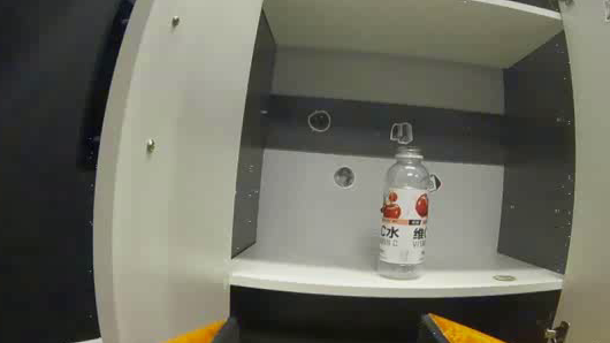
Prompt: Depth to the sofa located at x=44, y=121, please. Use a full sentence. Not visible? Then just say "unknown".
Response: unknown

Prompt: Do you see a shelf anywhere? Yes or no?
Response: Yes

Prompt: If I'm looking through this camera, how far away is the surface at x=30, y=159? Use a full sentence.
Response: Relative to the camera, the surface at x=30, y=159 sits at a depth of 69.7 centimetres.

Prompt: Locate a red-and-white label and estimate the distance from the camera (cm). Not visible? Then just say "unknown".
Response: x=405, y=215, 44.5 centimetres

